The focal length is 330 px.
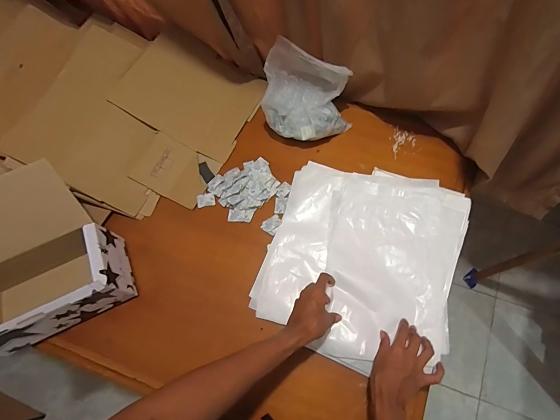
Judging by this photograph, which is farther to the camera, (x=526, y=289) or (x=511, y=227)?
(x=511, y=227)

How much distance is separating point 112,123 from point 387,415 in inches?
32.73

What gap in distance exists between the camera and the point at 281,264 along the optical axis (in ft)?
2.372

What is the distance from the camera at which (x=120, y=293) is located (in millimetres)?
713

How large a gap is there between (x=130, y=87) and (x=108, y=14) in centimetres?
22.5

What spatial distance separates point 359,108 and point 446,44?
0.320 meters

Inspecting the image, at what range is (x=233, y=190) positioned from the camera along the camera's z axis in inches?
31.36

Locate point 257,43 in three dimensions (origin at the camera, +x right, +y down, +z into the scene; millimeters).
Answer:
(-52, -399, 806)

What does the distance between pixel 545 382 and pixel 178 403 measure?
1.524m

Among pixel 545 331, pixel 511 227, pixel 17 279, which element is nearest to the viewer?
pixel 17 279

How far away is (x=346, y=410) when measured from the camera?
673 mm

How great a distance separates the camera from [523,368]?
1226 millimetres

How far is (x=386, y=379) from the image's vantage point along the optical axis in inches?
21.13

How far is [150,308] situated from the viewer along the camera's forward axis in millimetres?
745

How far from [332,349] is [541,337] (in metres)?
1.152

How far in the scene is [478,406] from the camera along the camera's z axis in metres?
1.200

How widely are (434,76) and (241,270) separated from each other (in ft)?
1.834

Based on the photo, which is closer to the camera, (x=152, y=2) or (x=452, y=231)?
(x=452, y=231)

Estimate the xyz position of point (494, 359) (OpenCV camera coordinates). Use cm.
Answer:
(87.0, 60.9, 125.6)

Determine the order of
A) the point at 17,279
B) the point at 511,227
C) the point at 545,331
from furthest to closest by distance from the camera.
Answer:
the point at 511,227 > the point at 545,331 > the point at 17,279

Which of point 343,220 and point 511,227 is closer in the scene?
point 343,220

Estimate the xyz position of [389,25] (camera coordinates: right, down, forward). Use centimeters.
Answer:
(20.1, -33.6, 58.4)

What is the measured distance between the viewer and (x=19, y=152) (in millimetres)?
815
